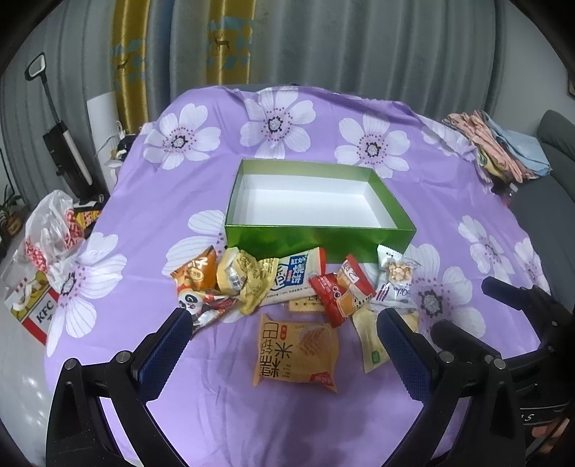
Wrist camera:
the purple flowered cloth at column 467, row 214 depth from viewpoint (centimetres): 48
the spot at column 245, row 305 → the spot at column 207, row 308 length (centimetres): 5
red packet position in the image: column 341, row 293
